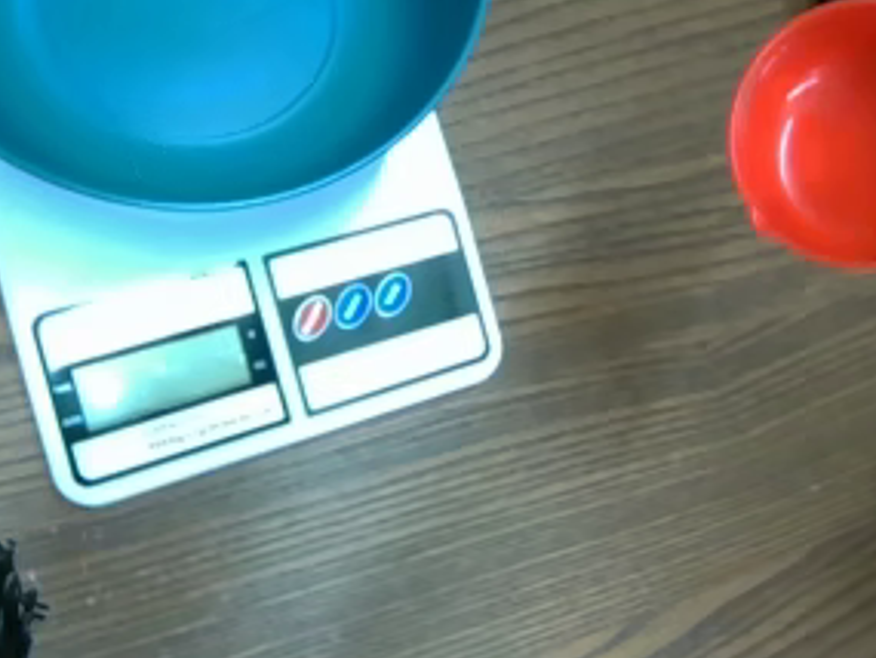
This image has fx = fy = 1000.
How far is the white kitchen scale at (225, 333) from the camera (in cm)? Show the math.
Physical span ≈ 15.0 cm
Edges: (13, 330), (461, 206)
Span in pixels = sqrt((461 - 13)^2 + (330 - 206)^2) = 465 px
Distance from the camera = focal length * physical span / span in pixels = 1000 * 15.0 / 465 = 32.3 cm
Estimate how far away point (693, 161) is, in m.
0.415
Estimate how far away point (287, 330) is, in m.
0.333
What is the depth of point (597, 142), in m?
0.404
